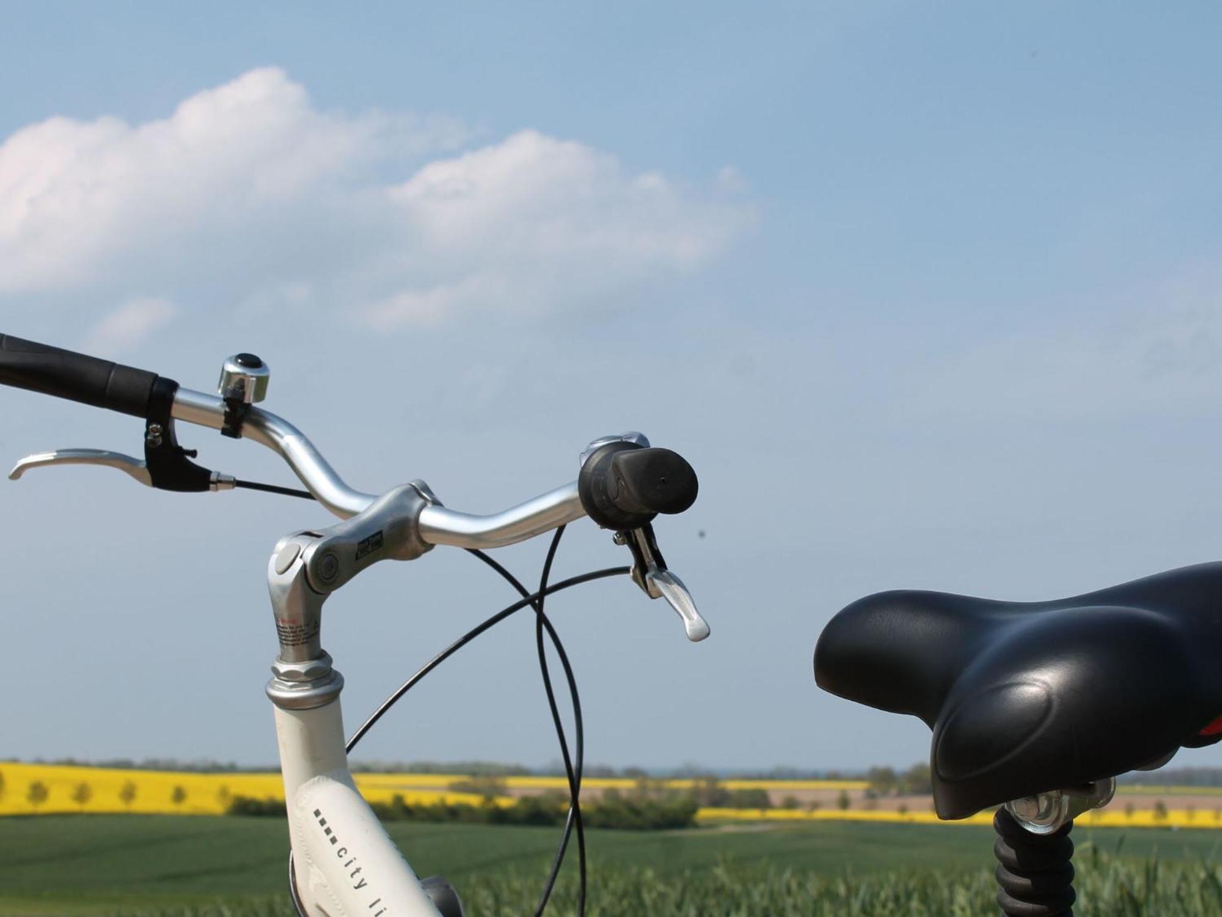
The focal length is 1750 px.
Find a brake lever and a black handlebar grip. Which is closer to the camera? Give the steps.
Brake lever: pixel (133, 468), depth ≈ 106.7 cm
Black handlebar grip: pixel (634, 484), depth ≈ 85.7 cm
Compare the depths: 85.7 < 106.7
Answer: black handlebar grip
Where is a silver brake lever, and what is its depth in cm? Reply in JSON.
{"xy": [84, 458], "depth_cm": 105.6}
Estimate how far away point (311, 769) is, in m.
0.96
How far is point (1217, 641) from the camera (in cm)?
90.6
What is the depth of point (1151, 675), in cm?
84.4
